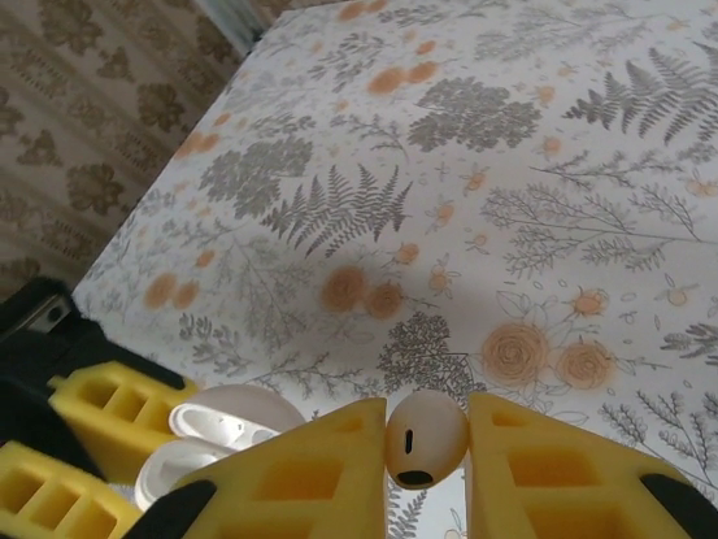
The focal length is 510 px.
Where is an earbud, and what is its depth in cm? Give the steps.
Location: (427, 438)
Opposite edges: (427, 390), (427, 487)
Apparent size = 487 - 390 = 97 px
Actual size ≈ 1.5 cm
Depth = focal length × actual size / apparent size = 510 × 1.5 / 97 = 7.9 cm
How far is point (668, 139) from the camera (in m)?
0.34
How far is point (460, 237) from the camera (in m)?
0.37
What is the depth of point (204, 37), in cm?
74.2
